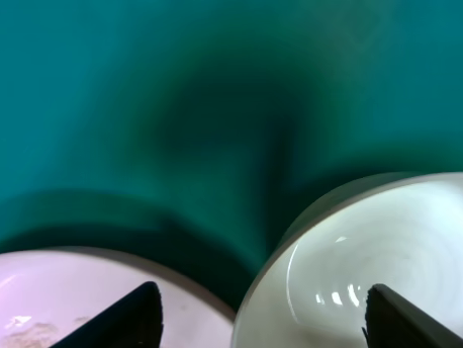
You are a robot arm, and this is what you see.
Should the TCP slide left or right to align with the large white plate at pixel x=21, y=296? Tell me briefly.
Should be left.
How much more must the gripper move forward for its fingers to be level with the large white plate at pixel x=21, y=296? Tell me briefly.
That'd be 1.5 inches.
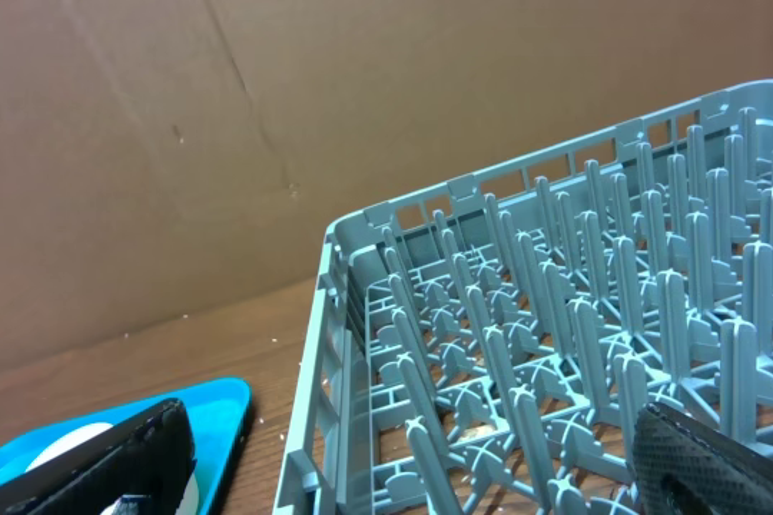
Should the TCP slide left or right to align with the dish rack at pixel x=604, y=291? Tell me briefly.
Should be right.
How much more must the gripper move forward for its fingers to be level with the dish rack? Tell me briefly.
That'd be 10.2 inches.
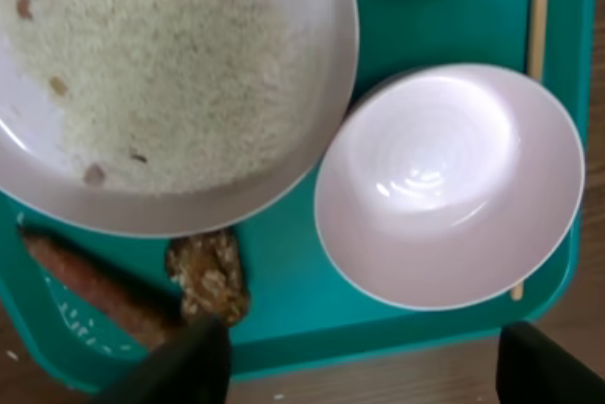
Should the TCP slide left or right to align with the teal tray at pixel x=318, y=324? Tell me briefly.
Should be left.
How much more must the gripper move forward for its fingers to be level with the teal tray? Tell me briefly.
That'd be 6.1 inches.
